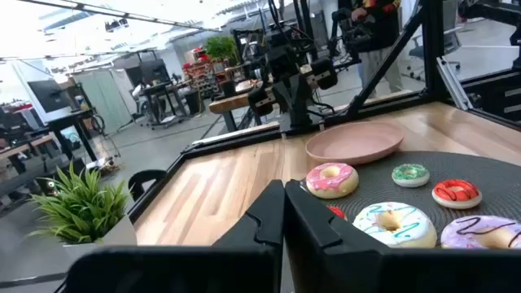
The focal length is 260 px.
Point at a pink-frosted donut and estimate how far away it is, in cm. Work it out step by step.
Pixel: (331, 179)
Edge pixels: (307, 183), (357, 177)
Size in the image = sqrt((357 - 307)^2 + (183 - 177)^2) = 50 px
Actual size: about 8.0 cm
Distance = focal length * actual size / size in the image = 260 * 8.0 / 50 = 41.6 cm
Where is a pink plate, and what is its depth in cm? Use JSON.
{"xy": [353, 143], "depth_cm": 57.8}
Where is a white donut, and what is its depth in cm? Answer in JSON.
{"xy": [399, 225], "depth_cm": 29.1}
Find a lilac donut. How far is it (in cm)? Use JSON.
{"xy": [475, 231], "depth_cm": 25.0}
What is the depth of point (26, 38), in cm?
386.9
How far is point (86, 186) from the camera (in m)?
0.421
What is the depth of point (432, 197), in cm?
35.5
